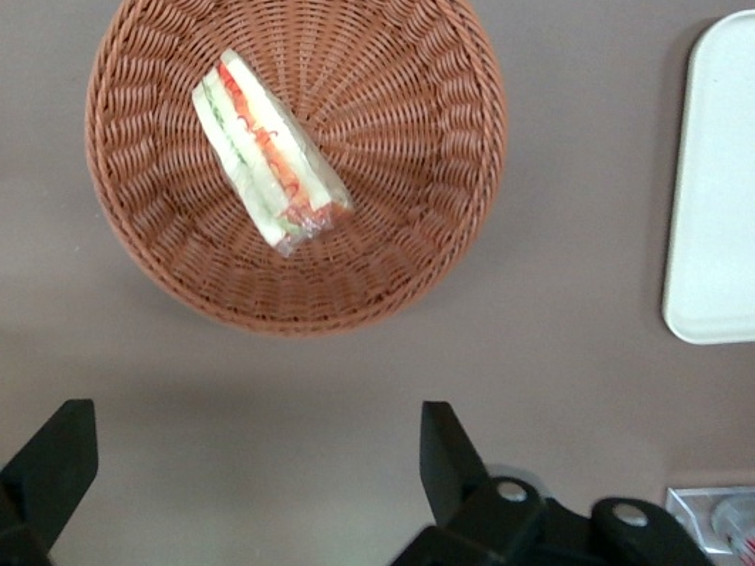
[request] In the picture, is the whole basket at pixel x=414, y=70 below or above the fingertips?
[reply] Above
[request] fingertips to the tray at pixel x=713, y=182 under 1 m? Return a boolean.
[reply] True
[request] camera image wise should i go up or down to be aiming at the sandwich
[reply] Up
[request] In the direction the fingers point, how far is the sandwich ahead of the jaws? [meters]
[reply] 0.192 m
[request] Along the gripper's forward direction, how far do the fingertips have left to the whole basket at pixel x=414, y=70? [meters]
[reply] 0.267 m
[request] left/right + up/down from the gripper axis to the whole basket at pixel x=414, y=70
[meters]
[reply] Right 0.095 m / up 0.129 m
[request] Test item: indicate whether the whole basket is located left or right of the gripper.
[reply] Right
